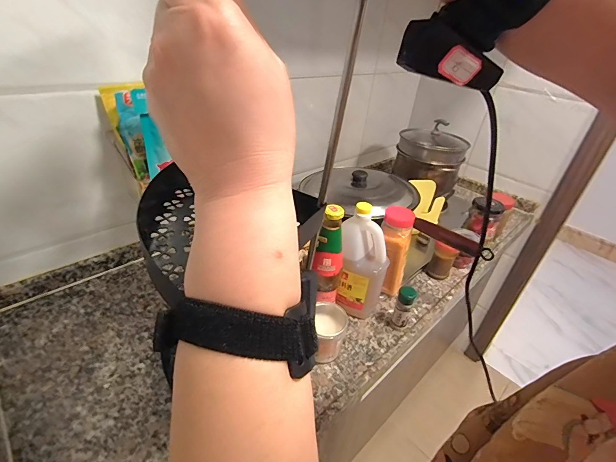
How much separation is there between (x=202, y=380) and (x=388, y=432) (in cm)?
152.4

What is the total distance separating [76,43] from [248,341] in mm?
679

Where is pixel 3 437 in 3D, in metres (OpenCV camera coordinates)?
(-0.445, 0.302, 0.473)

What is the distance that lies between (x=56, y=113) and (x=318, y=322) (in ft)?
2.066

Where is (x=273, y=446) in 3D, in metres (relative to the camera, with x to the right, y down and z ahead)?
(-0.016, 0.096, 0.144)

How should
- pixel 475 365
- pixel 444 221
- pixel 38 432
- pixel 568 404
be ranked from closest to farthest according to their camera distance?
1. pixel 568 404
2. pixel 38 432
3. pixel 444 221
4. pixel 475 365

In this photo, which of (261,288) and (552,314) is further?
(552,314)

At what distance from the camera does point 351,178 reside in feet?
2.933

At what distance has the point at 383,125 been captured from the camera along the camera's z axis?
135.2 centimetres

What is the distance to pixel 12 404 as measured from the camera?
0.518 m

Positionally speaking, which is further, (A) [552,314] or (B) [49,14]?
(A) [552,314]

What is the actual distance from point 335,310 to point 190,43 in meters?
0.569

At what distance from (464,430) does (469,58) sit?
0.329 metres

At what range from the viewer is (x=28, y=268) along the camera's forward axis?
2.209ft

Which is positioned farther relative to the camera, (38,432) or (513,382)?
(513,382)

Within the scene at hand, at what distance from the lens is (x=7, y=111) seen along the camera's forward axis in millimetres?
549

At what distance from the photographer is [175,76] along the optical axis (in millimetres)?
147

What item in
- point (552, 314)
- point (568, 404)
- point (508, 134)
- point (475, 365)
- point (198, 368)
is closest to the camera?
point (198, 368)

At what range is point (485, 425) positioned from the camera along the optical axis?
0.302 m

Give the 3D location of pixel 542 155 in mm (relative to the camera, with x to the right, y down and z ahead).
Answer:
(847, -272, 1169)

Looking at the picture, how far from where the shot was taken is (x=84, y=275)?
29.30 inches

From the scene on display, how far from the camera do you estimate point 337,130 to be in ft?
1.374

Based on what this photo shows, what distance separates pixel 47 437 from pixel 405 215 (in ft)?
2.396
